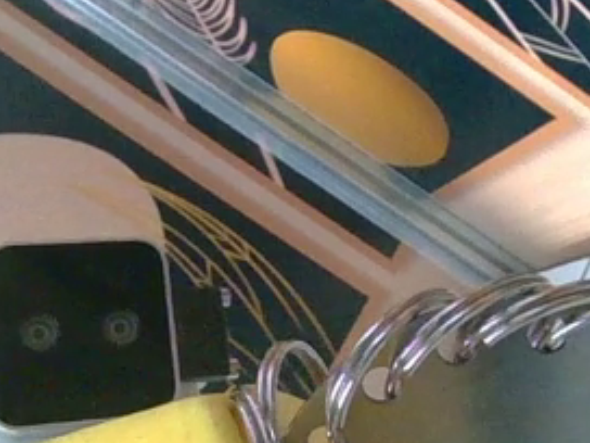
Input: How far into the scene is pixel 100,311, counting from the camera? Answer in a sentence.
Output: Along the camera's viewing axis, pixel 100,311 is 189 mm out.
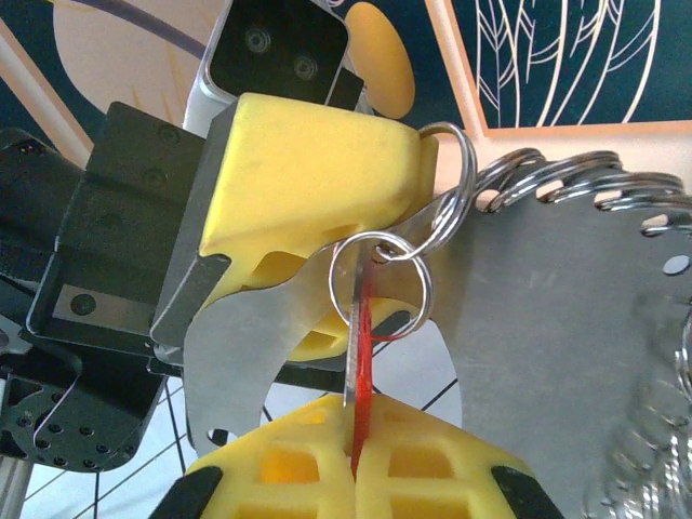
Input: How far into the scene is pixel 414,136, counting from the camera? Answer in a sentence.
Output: Along the camera's viewing axis, pixel 414,136 is 72 mm out.
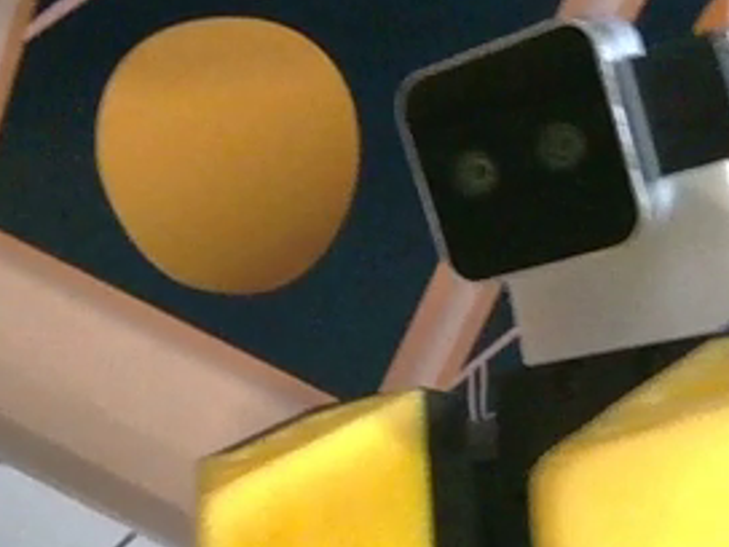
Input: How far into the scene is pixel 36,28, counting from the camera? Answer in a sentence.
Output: Along the camera's viewing axis, pixel 36,28 is 713 mm out.
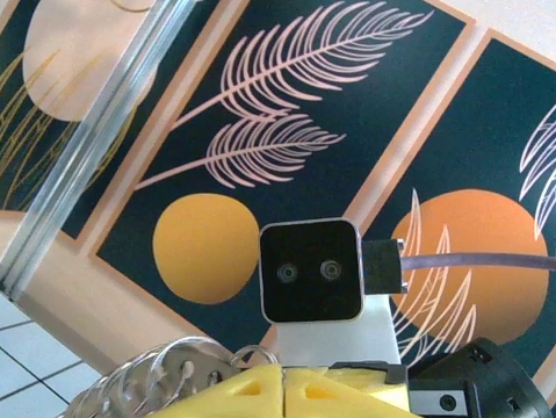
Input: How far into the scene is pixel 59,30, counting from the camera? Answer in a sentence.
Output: Along the camera's viewing axis, pixel 59,30 is 593 mm out.
